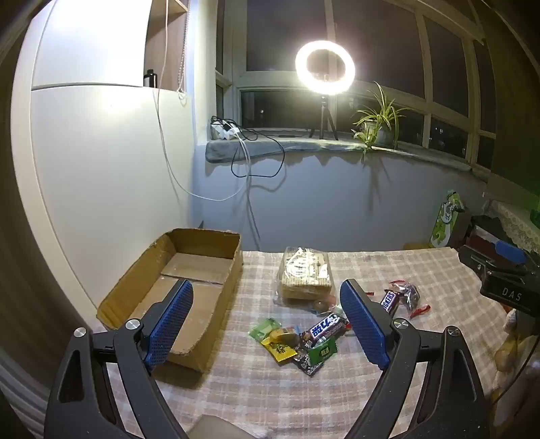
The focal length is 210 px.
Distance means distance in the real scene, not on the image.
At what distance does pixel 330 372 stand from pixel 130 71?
657 mm

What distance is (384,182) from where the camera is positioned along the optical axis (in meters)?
0.754

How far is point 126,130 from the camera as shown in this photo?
1.104 feet

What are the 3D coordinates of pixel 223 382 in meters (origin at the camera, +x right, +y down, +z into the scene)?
(-0.053, 0.196, 0.200)

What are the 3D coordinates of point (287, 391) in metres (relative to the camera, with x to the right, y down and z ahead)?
(0.026, 0.201, 0.189)

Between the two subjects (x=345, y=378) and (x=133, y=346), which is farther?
(x=345, y=378)

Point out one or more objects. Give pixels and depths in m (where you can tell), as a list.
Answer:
- cardboard box (189, 270): 0.386 m
- clear-wrapped wafer pack (305, 277)
- green packet (265, 329): 0.276 m

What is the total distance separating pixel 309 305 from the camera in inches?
12.46

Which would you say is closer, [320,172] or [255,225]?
[320,172]

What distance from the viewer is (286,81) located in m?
1.204

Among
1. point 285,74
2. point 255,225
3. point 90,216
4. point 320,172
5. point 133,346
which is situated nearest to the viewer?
point 133,346

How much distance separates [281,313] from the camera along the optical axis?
30.7 centimetres

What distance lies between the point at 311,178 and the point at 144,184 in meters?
0.581

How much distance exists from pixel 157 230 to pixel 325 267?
1.418 feet

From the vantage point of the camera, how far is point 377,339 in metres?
0.065

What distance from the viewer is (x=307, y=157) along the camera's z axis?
2.412ft

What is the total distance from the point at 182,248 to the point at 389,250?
932 mm

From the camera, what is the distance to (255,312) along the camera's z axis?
0.310 metres
